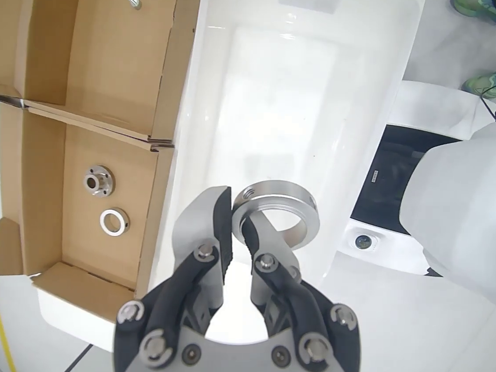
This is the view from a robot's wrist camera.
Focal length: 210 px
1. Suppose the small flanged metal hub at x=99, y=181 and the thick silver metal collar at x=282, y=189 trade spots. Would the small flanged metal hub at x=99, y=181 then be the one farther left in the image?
No
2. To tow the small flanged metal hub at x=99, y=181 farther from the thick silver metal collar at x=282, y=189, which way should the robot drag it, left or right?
Left
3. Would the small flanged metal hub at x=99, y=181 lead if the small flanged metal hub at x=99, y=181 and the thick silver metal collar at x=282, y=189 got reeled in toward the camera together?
No
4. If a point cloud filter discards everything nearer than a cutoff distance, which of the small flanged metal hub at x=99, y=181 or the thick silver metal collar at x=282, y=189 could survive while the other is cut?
The small flanged metal hub
